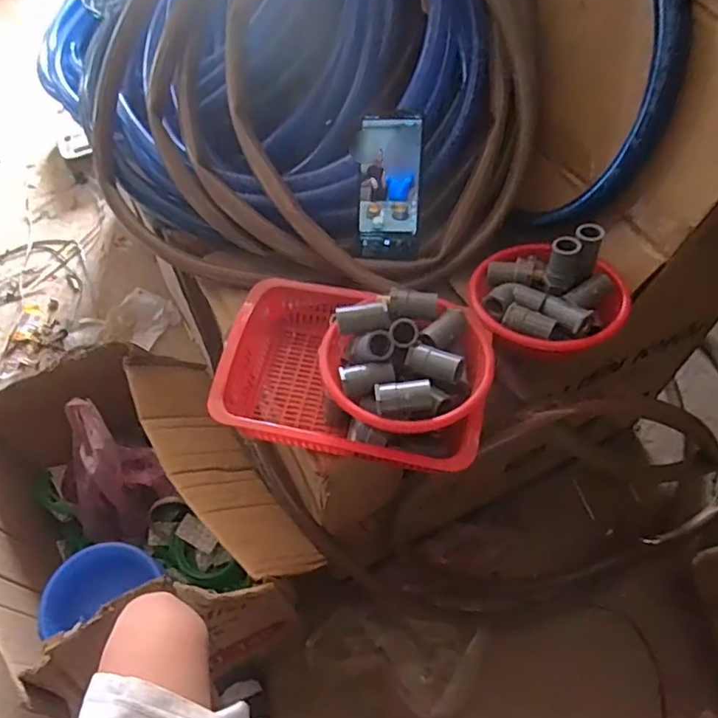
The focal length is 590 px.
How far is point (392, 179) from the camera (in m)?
0.706
